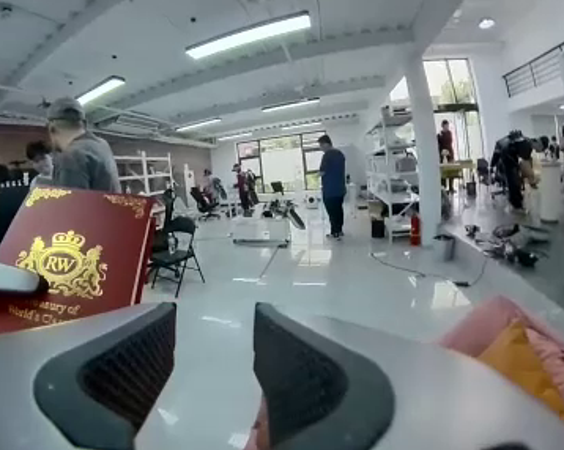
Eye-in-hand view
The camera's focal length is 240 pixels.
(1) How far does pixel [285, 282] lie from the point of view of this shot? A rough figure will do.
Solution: Approx. 2.7m.
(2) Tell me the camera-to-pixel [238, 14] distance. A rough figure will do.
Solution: Approx. 1.9m.
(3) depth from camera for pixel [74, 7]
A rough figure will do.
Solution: Approx. 1.0m.
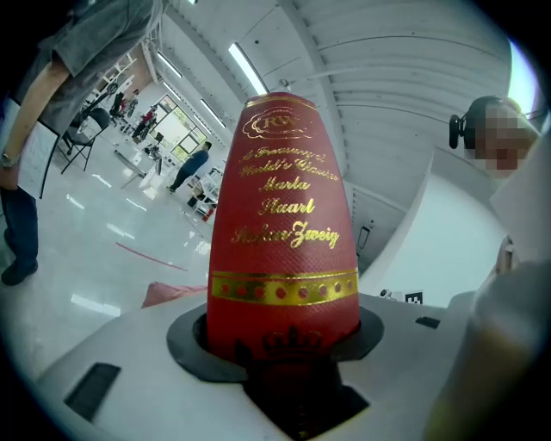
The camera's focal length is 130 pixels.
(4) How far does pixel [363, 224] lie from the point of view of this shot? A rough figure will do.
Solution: Approx. 3.0m.
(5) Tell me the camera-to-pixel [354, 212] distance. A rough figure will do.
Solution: Approx. 3.0m.
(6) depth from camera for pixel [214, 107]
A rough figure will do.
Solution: Approx. 2.9m.
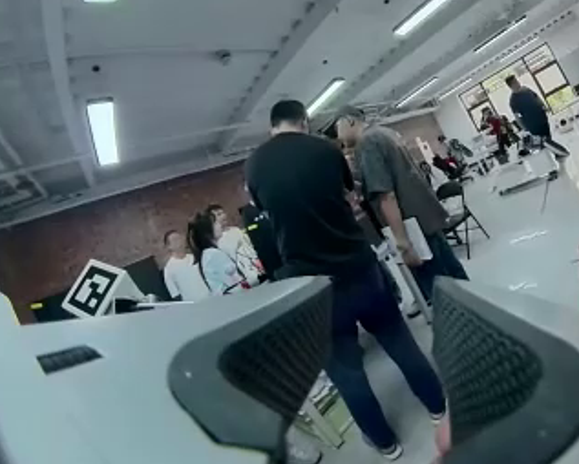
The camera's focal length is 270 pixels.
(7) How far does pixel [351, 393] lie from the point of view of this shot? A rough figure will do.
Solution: Approx. 1.2m.
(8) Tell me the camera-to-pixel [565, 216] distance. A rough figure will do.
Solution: Approx. 1.8m.
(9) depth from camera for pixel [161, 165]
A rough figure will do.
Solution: Approx. 4.4m.
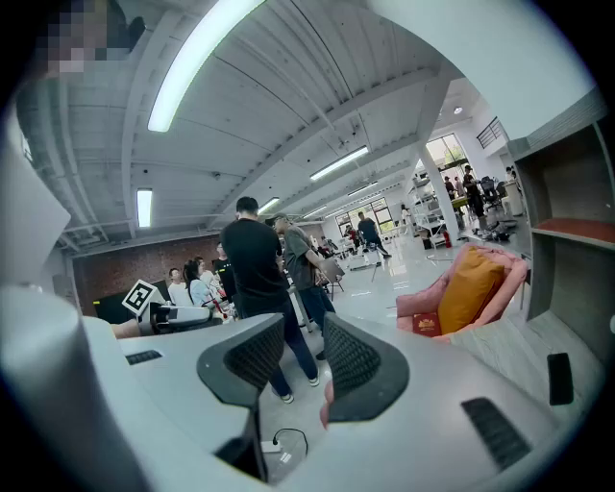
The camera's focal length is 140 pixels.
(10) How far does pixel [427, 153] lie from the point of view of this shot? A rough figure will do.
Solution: Approx. 2.7m.
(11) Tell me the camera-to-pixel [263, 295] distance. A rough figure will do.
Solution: Approx. 1.0m.
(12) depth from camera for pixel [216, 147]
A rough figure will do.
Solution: Approx. 1.6m.
